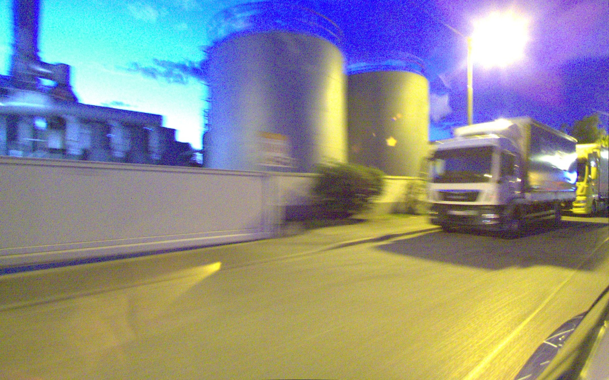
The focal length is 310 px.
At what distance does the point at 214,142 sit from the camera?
46.6 feet

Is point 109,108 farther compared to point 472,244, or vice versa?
point 109,108

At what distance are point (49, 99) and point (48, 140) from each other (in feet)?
13.6

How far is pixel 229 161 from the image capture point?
13.4 meters

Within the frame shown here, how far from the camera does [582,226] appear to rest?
41.2ft

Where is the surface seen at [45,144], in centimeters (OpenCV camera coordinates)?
(-1779, -284, 2196)

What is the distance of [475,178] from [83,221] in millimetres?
10227

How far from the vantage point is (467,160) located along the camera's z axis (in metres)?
11.1

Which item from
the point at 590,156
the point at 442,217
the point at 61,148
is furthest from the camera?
the point at 61,148

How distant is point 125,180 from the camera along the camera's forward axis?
272 inches

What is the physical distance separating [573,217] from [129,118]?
27.2 metres

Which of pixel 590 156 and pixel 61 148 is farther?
pixel 61 148

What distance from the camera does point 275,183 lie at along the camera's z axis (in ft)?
35.6

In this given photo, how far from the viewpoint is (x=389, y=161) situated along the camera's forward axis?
17880 millimetres

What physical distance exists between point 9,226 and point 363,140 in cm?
1567

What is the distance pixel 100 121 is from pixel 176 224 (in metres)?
18.3

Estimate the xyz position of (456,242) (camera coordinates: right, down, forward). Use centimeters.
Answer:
(427, 148, 862)

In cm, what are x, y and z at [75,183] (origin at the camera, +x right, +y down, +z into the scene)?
(-451, -6, 630)

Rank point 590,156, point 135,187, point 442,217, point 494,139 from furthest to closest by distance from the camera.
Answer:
point 590,156, point 442,217, point 494,139, point 135,187

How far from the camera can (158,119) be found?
2280 cm

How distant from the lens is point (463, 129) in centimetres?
1134

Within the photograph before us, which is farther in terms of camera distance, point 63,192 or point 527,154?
point 527,154

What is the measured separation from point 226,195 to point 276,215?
169 centimetres
